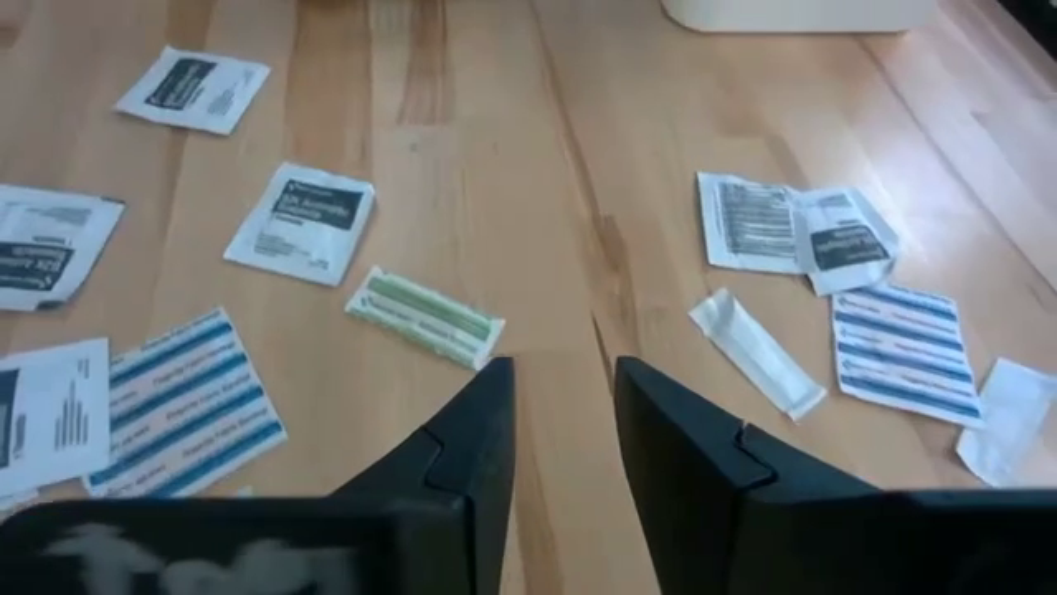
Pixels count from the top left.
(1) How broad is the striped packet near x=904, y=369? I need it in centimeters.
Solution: 6.0 cm
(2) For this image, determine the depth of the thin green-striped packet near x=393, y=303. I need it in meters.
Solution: 0.219 m
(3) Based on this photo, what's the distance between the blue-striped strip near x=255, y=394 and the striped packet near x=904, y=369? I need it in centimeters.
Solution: 26.0 cm
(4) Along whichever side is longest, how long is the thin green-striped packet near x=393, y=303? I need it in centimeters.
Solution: 6.0 cm
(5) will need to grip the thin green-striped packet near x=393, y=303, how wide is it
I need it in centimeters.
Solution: 2.2 cm
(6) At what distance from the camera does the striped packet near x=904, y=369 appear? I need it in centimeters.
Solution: 22.6 cm
